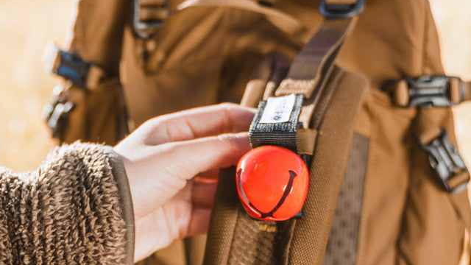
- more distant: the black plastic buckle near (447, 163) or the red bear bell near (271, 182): The black plastic buckle
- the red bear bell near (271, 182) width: 41 millimetres
